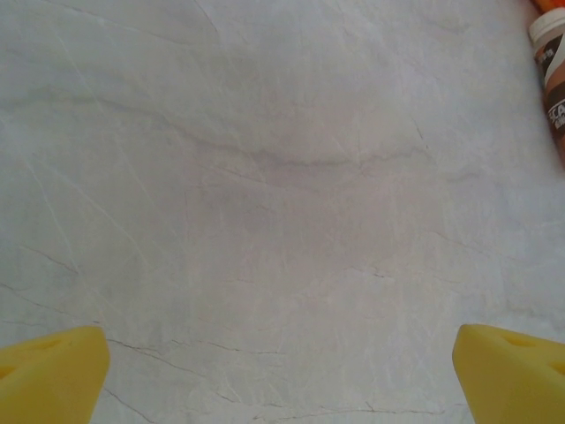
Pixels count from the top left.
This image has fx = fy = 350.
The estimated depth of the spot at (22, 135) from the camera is 15 cm.
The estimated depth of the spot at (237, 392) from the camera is 17 cm.
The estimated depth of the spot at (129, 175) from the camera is 17 cm.
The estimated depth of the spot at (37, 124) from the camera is 15 cm.
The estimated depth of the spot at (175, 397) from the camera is 16 cm.
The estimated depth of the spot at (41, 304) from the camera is 14 cm.
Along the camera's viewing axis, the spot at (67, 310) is 15 cm out.
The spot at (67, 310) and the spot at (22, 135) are 8 cm apart.
